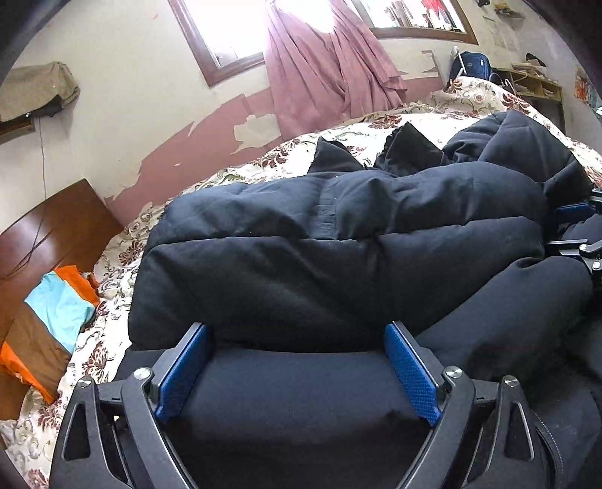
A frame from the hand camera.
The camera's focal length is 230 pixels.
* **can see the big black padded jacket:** yes
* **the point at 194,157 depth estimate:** 1.002 m
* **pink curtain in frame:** yes
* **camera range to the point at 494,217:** 0.104 m
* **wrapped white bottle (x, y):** not in the image
